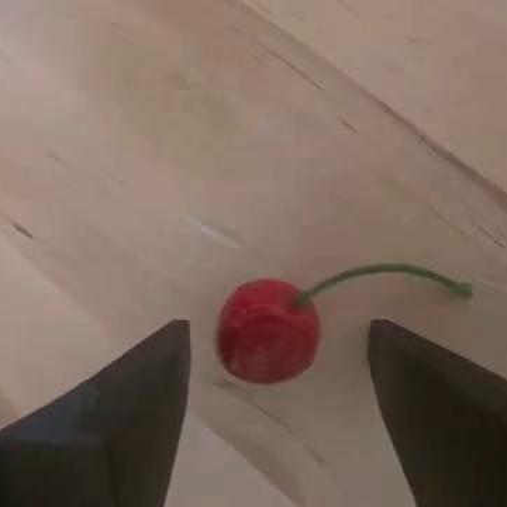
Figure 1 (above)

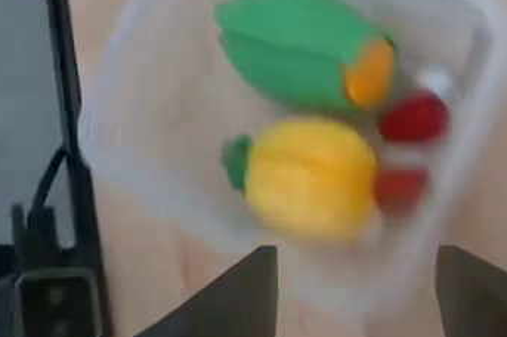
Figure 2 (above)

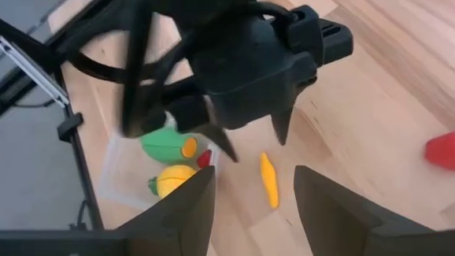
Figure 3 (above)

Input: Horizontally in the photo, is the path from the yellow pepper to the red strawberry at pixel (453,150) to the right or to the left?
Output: Right
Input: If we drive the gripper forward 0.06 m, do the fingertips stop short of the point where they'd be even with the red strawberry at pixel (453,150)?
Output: Yes
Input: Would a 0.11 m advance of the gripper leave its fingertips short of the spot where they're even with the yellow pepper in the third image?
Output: Yes
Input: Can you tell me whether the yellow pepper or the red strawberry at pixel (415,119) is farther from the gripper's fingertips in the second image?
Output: The red strawberry
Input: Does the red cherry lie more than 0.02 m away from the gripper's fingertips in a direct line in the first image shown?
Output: No
